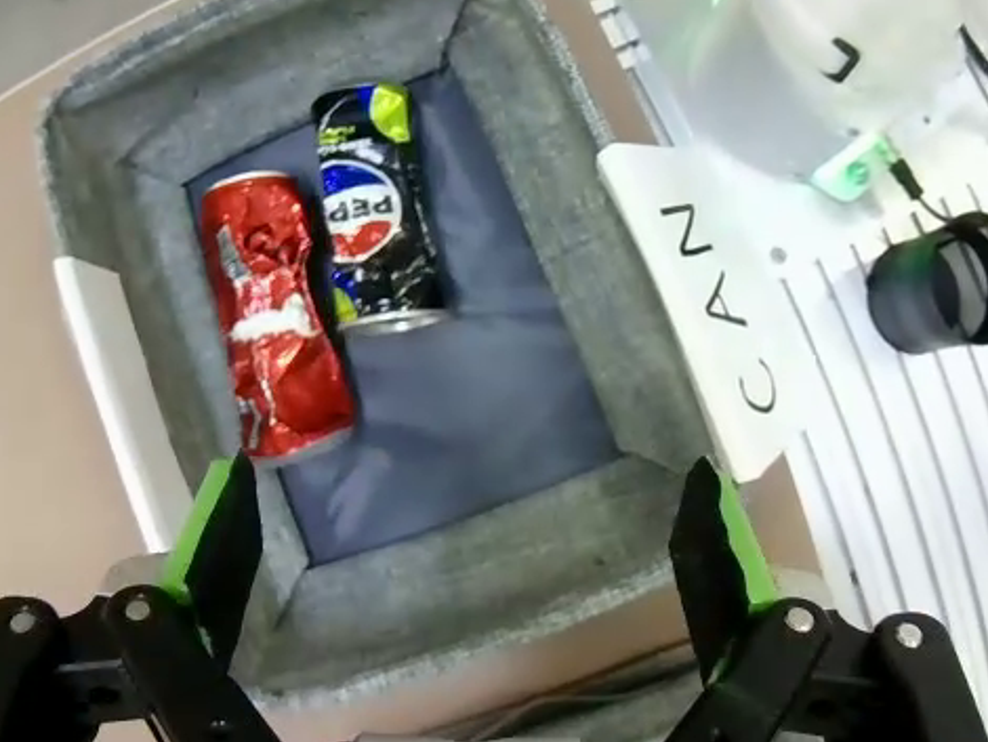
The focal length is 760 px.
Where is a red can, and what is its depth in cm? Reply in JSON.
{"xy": [297, 408], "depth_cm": 32.9}
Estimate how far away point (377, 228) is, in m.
0.333
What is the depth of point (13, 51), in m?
1.381
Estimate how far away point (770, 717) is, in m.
0.074
